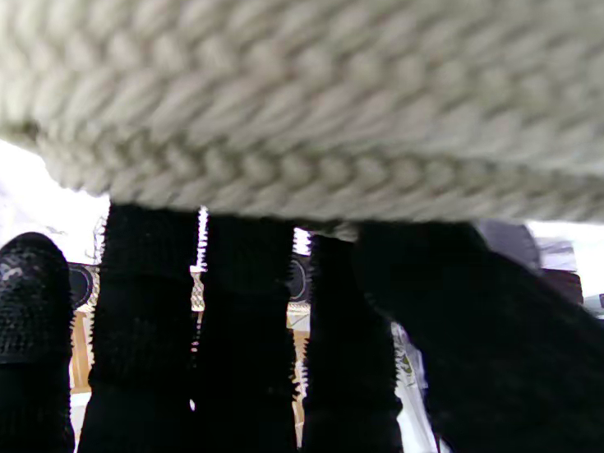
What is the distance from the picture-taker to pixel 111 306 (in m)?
0.081

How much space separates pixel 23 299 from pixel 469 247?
0.085 meters

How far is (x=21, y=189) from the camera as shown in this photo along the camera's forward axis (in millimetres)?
166

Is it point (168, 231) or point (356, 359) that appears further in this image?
point (356, 359)

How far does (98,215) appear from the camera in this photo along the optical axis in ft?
0.684

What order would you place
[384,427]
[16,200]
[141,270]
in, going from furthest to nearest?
1. [16,200]
2. [384,427]
3. [141,270]

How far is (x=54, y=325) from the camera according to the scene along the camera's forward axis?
0.090 meters

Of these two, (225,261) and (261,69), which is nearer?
(261,69)

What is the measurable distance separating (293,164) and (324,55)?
0.050 feet

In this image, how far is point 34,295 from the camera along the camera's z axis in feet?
0.283

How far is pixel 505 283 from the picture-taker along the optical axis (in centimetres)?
6.9

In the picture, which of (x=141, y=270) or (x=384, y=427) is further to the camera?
(x=384, y=427)

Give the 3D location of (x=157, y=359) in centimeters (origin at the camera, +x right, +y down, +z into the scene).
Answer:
(-2.7, 2.5, 8.0)

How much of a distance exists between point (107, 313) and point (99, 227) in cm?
16.4

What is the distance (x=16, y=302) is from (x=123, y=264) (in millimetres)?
26

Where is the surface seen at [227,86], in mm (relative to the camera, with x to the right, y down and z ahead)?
(-10, -18, 57)

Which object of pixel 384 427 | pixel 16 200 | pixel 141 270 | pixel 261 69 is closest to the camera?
pixel 261 69

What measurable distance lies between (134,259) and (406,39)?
5.8 cm

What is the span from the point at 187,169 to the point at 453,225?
0.044m

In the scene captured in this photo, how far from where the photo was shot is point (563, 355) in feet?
0.200

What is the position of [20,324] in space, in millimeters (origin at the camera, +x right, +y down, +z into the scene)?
(-59, 21, 85)

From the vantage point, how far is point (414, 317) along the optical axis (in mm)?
74

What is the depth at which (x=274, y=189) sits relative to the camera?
2.65 inches
